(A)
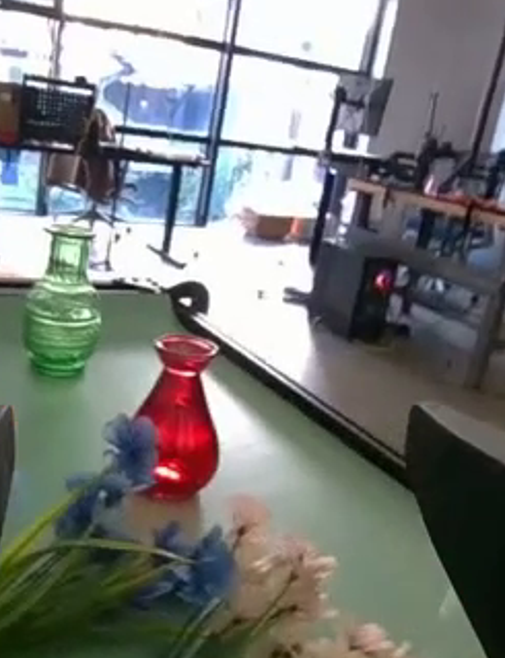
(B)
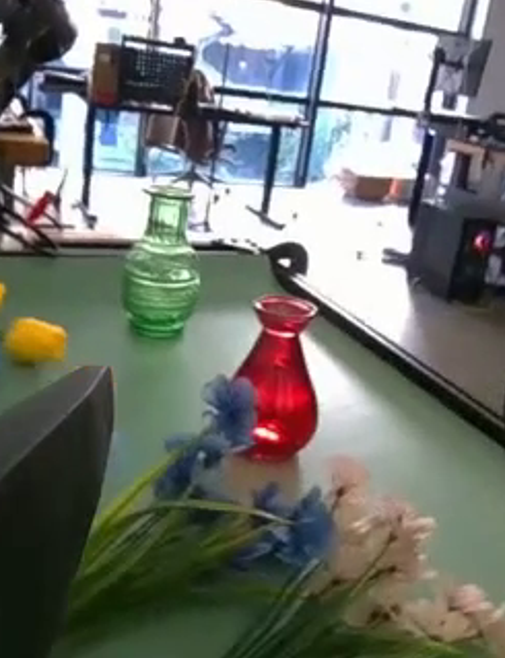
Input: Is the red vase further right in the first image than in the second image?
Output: no
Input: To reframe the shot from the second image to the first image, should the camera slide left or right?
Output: right
